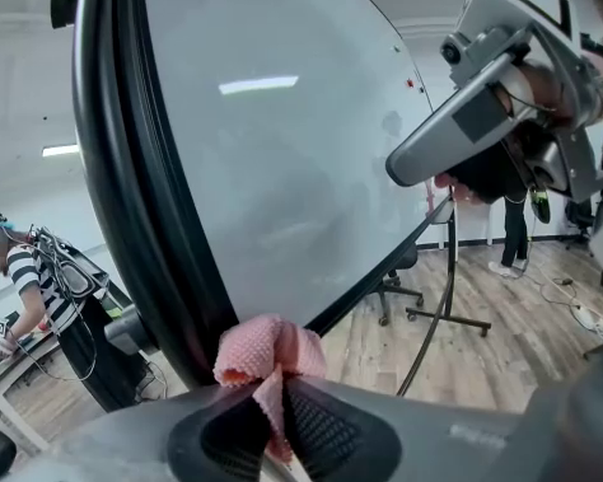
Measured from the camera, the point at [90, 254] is 240.9 cm away.
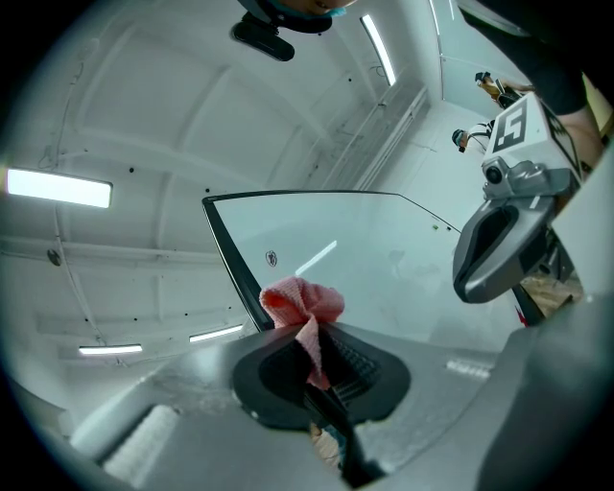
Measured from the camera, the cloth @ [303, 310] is 9.6 cm away.
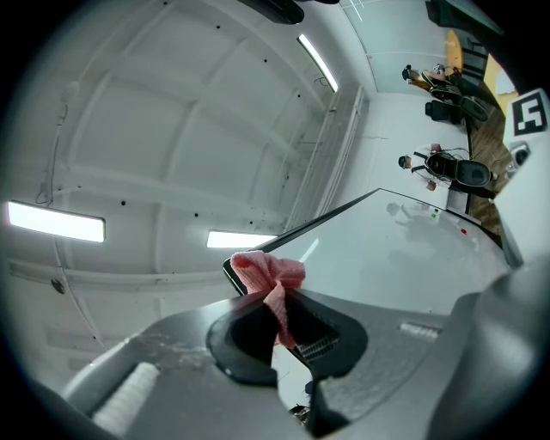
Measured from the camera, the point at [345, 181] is 267.5 cm away.
